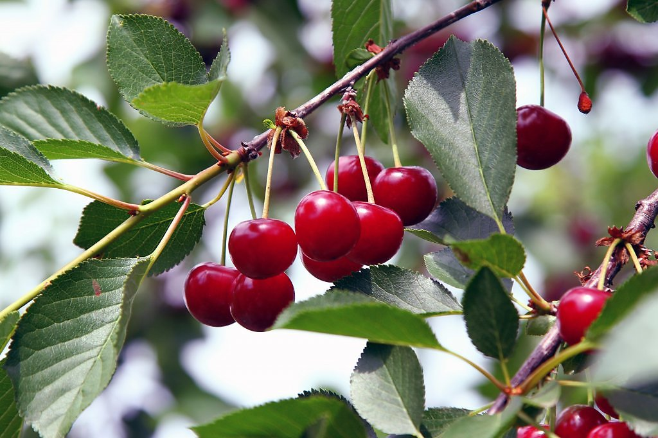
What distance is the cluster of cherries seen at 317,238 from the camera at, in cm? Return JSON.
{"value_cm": 30.0}

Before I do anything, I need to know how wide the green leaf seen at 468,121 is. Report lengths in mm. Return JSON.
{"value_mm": 31}

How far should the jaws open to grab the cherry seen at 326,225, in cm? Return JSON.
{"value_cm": 2.1}

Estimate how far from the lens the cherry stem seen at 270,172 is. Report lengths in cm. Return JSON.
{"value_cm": 31.5}

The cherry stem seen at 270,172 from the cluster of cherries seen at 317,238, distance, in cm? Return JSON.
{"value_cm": 2.9}

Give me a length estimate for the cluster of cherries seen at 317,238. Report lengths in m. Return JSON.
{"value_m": 0.084}

